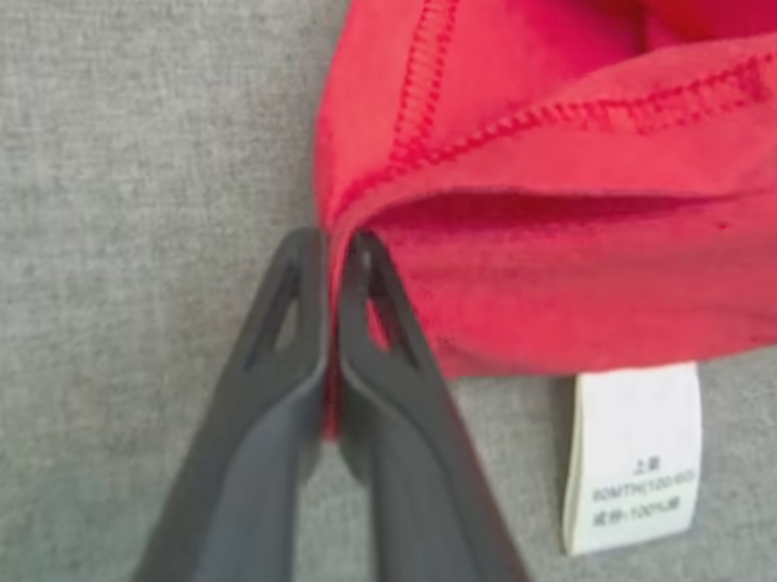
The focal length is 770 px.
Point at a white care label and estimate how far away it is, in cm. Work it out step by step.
Pixel: (634, 455)
Edge pixels: (631, 371), (631, 545)
Apparent size = 545 − 371 = 174 px
Real size ≈ 3.1 cm
Distance = focal length × real size ÷ apparent size = 770 × 3.1 ÷ 174 = 13.7 cm
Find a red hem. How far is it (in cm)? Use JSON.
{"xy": [561, 143], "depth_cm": 12.2}
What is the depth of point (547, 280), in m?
0.132
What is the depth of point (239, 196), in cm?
12.7
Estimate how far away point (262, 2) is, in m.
0.139
